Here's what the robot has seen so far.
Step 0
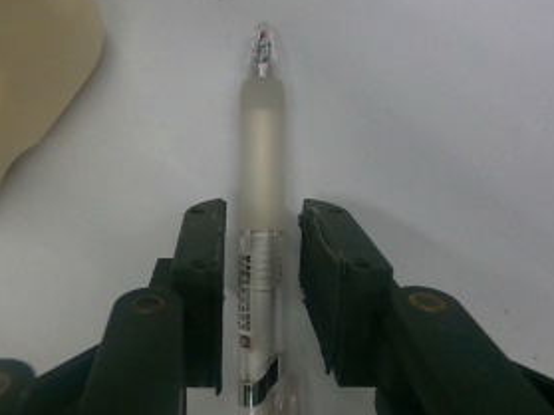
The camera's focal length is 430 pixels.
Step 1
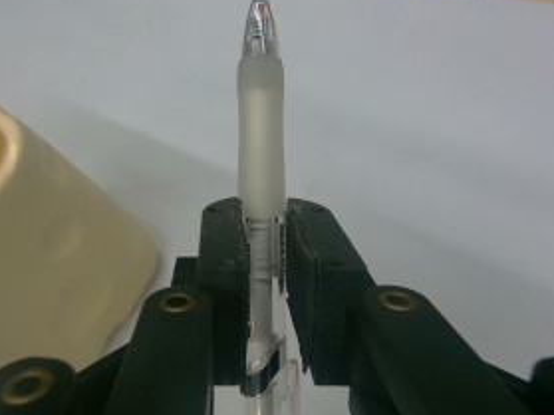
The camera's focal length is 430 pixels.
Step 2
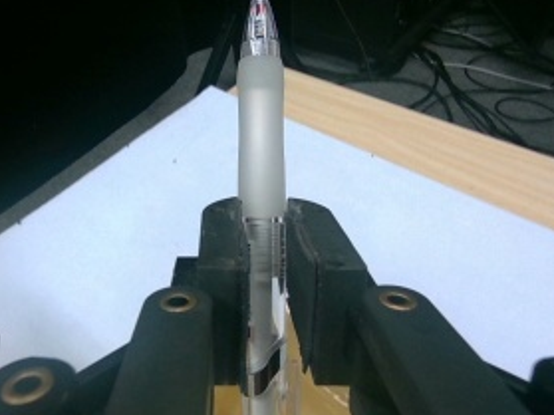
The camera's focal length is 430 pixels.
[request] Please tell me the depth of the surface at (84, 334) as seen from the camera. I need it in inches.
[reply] 11.1in.
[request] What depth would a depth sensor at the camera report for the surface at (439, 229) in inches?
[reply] 12.6in.
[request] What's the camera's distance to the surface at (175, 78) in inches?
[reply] 60.4in.
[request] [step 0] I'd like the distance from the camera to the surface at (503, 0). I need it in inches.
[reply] 4.5in.
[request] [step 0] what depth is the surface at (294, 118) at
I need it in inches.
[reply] 4.5in.
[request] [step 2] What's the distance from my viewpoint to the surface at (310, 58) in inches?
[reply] 64.1in.
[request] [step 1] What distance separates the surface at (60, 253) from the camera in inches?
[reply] 5.4in.
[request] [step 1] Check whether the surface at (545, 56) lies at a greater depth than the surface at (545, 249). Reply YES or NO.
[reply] YES.
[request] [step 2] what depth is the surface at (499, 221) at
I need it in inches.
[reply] 12.7in.
